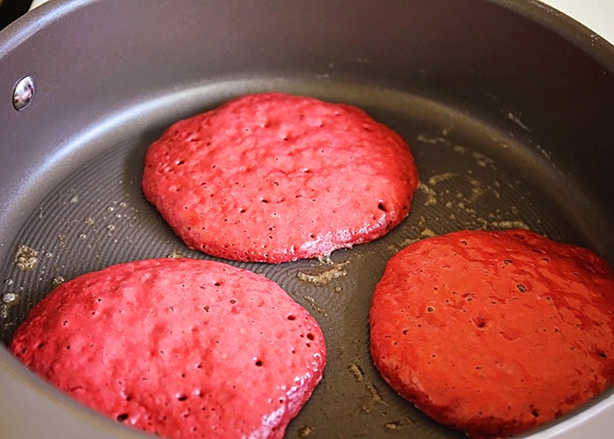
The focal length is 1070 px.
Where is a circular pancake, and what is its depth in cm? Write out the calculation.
Location: (279, 177)
Endpoints: (142, 180), (416, 177)
Span in pixels = sqrt((416 - 142)^2 + (180 - 177)^2) = 274 px
True span: about 10.5 cm
Distance from the camera = focal length * true span / span in pixels = 1070 * 10.5 / 274 = 41.0 cm
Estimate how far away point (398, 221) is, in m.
0.405
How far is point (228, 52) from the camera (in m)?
0.448
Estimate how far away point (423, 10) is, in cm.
42.6
